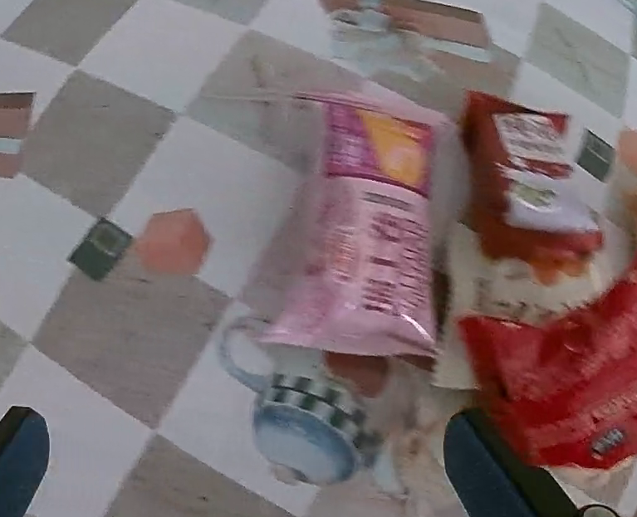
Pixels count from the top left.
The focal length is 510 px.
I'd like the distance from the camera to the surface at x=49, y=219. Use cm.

~20.1 cm

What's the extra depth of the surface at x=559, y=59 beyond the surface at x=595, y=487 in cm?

~6.2 cm

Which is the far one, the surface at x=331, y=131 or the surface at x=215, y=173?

the surface at x=215, y=173

